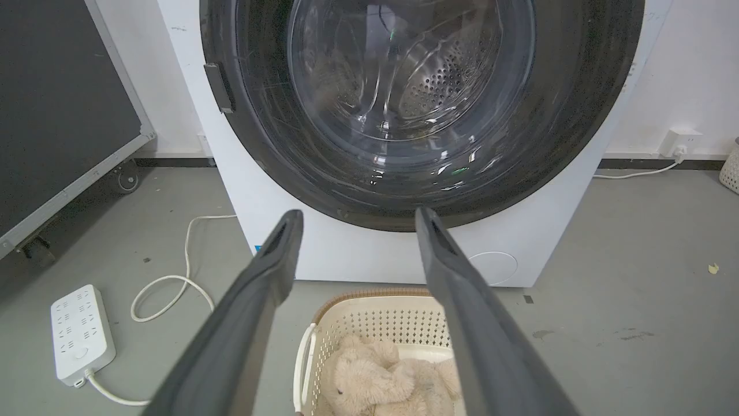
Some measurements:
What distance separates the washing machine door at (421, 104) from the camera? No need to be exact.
I'd say 0.43m.

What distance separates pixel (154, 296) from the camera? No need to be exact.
I'd say 0.67m.

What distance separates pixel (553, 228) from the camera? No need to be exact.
I'd say 0.50m.

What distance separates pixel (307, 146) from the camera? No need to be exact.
I'd say 0.42m.

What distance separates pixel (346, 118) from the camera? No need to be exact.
I'd say 0.45m.

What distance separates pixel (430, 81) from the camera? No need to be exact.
I'd say 0.41m.

